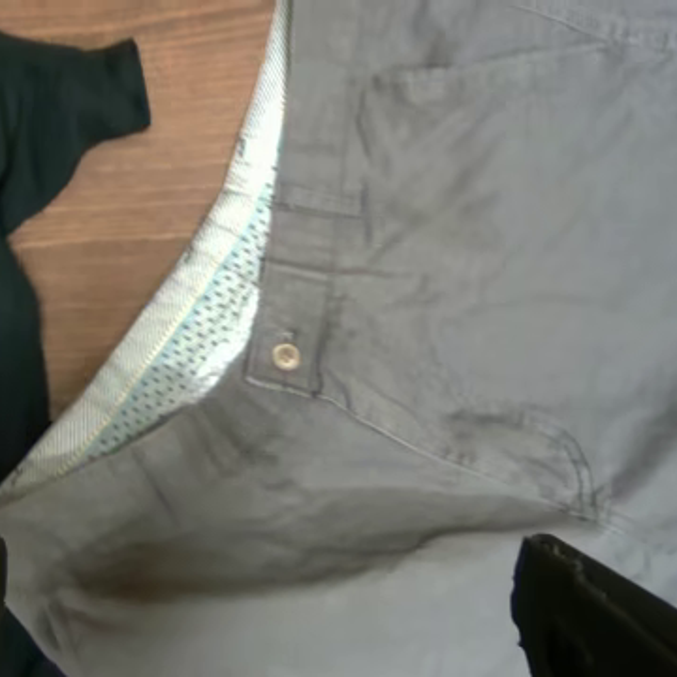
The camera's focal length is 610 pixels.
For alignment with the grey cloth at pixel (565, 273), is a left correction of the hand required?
no
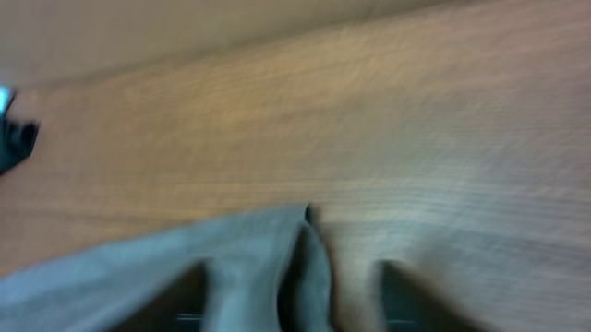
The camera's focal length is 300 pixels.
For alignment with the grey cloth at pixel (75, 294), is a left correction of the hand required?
yes
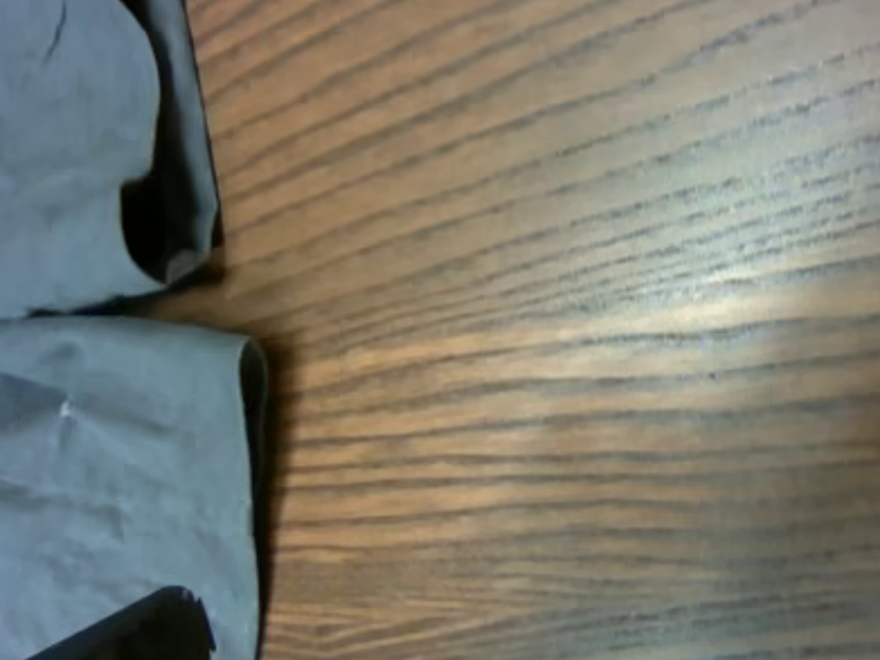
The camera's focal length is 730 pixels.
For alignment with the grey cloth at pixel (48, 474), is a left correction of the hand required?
yes
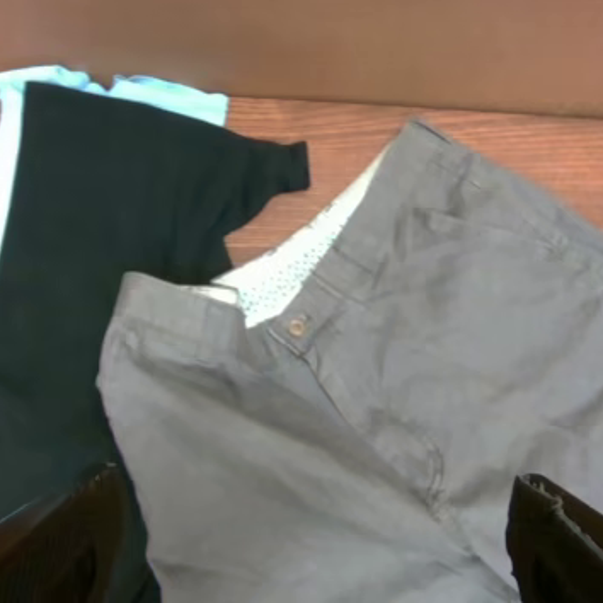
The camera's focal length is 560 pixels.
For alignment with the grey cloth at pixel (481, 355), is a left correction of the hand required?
no
